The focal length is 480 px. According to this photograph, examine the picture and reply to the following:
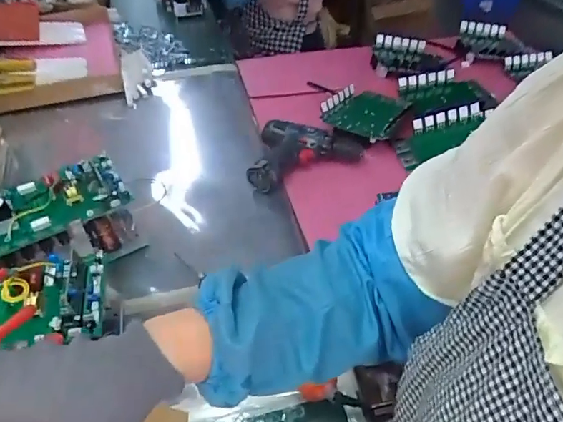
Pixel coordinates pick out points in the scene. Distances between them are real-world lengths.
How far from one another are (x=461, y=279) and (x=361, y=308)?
8.9cm

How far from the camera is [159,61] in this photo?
1.214 meters

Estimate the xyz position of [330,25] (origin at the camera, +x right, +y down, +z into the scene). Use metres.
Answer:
(0.241, -0.918, 2.378)

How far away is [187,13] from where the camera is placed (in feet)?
5.018

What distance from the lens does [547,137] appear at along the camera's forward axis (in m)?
0.244

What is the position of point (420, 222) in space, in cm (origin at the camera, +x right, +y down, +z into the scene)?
(9.5, 0.8, 32.7)

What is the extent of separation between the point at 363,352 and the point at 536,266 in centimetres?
17.1

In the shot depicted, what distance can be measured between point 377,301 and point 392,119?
0.658 meters

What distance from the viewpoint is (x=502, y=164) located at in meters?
0.262

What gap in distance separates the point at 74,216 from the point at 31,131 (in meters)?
0.552

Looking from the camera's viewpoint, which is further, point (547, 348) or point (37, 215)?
point (37, 215)

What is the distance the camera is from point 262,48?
153.4cm

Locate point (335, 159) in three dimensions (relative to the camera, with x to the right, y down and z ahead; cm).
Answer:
(10.0, -9.5, 89.0)

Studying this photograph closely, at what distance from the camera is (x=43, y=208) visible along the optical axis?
0.656 metres

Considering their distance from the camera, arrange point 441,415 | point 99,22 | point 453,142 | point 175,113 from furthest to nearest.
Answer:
point 99,22 > point 175,113 > point 453,142 > point 441,415

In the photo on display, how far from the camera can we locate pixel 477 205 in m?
0.282

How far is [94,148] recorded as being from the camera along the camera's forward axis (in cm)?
117.4

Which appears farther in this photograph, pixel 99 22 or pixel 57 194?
pixel 99 22

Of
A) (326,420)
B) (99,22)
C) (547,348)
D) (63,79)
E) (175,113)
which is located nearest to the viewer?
(547,348)

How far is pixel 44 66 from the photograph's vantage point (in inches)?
44.23

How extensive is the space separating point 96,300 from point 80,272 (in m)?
0.071

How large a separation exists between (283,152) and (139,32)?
2.294ft

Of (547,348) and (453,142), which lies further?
(453,142)
